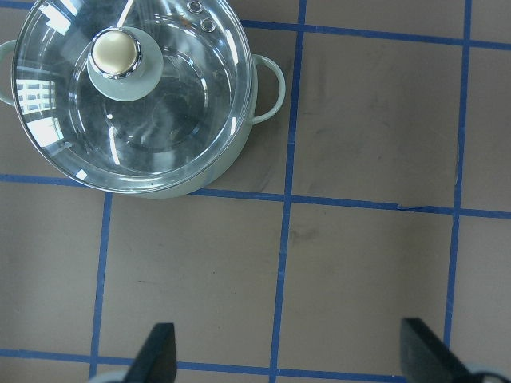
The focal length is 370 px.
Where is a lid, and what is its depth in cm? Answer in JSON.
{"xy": [132, 88], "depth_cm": 33.7}
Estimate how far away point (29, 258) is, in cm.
49.6
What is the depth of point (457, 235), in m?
0.510
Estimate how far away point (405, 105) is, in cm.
51.1
